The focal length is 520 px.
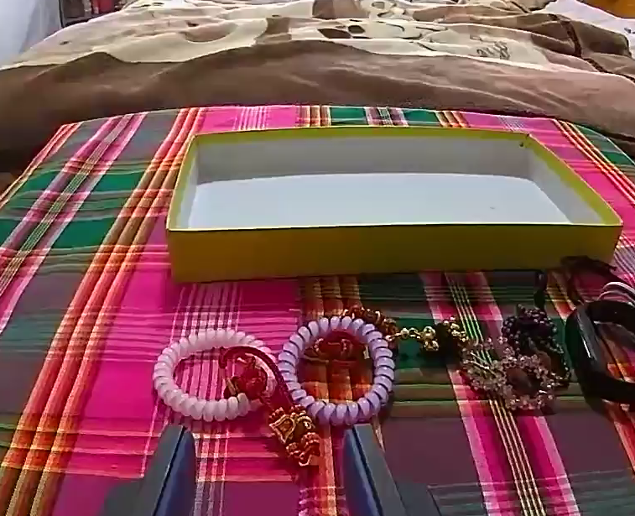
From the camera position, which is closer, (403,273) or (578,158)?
(403,273)

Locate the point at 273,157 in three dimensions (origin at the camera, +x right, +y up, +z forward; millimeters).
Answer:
(-33, 78, 395)

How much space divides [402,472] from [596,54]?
4.924ft

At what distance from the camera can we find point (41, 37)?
2.174 metres

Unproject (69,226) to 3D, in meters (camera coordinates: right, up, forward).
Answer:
(-0.174, 0.025, 0.334)

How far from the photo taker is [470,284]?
0.939 ft

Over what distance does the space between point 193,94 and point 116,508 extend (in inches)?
32.01

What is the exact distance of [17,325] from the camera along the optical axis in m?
0.245

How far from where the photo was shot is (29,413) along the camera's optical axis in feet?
0.648

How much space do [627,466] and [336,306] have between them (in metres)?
0.166

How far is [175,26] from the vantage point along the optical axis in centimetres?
112.3

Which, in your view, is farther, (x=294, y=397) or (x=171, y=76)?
(x=171, y=76)

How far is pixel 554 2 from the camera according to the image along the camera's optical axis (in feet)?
6.099

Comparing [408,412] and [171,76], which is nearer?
[408,412]

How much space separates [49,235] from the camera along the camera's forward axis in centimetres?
32.4

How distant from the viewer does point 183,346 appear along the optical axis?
23.0 cm

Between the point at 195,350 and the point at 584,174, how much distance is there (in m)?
0.383
